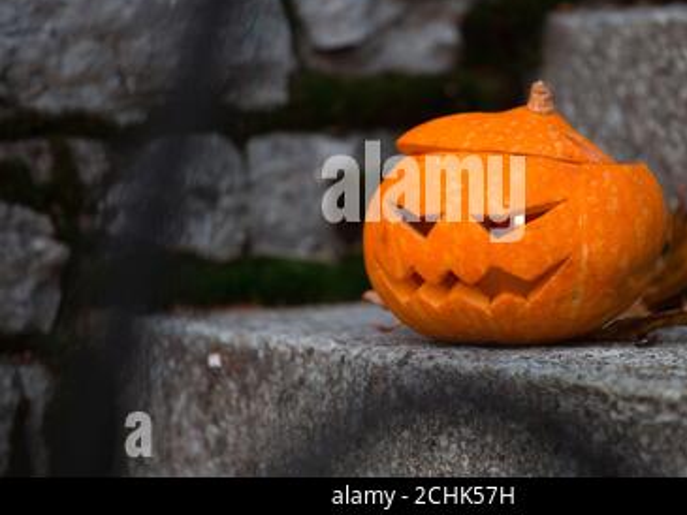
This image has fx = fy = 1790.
the orange pumpkin real width: 21 centimetres.
real length of the pumpkin lid: 15 centimetres.
camera-to-pumpkin lid distance: 128 centimetres.
